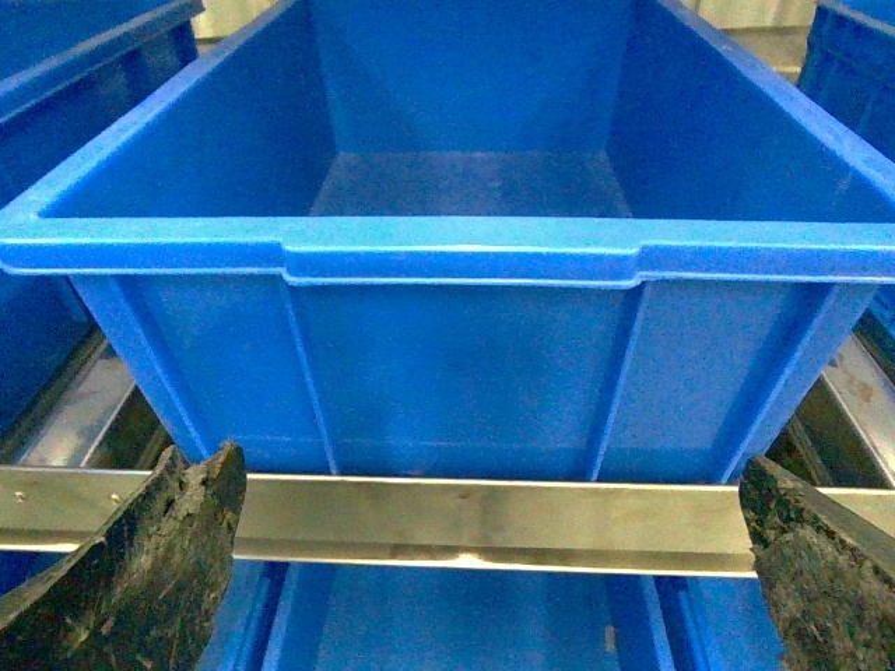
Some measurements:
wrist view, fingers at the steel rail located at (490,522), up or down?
Move down in the image.

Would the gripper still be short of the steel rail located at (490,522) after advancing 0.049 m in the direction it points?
Yes.

